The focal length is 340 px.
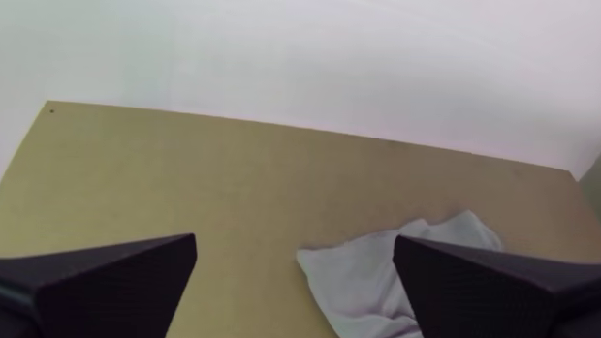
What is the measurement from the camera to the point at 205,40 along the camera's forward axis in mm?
416

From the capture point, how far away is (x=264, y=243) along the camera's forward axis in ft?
1.23

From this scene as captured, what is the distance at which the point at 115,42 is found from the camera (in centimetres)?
39.0

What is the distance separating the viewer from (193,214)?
37.5 centimetres

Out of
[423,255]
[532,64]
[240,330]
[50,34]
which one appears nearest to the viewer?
[423,255]

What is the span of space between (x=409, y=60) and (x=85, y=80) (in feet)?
1.64

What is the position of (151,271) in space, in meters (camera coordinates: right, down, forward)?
(-0.037, 0.026, 0.075)

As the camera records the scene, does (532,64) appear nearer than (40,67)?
No

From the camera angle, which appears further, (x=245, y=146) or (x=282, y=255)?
(x=245, y=146)

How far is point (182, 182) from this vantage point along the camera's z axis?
0.40m

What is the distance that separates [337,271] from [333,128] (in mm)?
266

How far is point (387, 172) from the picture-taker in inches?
20.14

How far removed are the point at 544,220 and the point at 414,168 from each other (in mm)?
325

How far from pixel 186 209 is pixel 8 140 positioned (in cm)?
45.3

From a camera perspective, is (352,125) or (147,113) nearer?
(147,113)

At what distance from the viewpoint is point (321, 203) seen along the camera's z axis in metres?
0.44

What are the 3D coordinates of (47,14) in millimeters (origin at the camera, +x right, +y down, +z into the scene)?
(-356, -215, 332)

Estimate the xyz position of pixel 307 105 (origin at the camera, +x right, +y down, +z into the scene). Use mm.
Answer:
(11, -100, 517)

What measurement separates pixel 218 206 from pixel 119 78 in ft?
0.81

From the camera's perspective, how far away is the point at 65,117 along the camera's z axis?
16.24 inches

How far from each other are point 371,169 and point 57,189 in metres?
0.45

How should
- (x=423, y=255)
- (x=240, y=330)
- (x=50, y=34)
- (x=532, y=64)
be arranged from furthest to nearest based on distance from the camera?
(x=532, y=64) → (x=50, y=34) → (x=240, y=330) → (x=423, y=255)

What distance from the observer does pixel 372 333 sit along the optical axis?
30.2 centimetres
